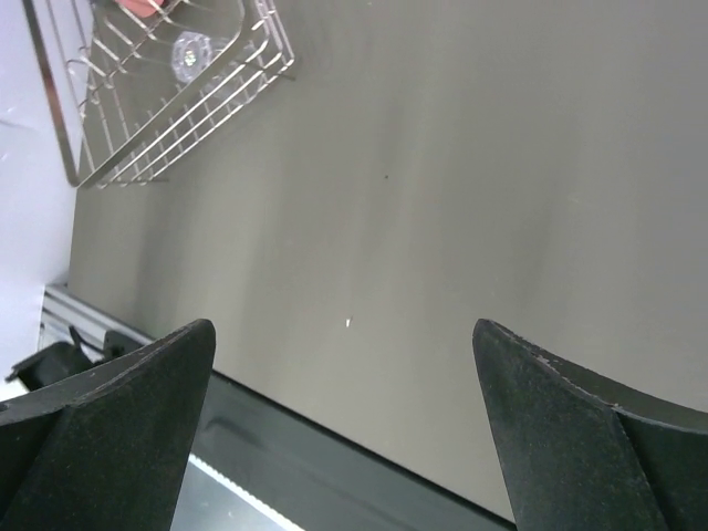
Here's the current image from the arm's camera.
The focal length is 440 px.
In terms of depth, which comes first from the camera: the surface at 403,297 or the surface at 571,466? the surface at 571,466
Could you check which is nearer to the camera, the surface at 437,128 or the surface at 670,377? the surface at 670,377
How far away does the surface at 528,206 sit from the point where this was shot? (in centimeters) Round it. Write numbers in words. thirty-five centimetres
